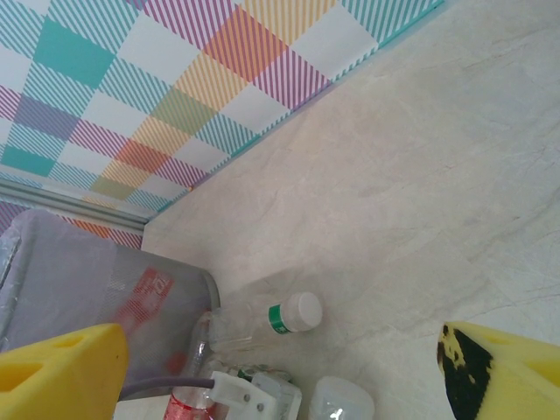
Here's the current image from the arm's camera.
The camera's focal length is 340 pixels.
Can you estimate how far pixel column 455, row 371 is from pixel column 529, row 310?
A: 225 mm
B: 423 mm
A: 225 mm
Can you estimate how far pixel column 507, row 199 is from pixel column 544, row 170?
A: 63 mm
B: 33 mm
B: 33 mm
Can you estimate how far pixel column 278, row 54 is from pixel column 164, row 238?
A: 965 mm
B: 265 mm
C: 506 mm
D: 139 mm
C: 506 mm
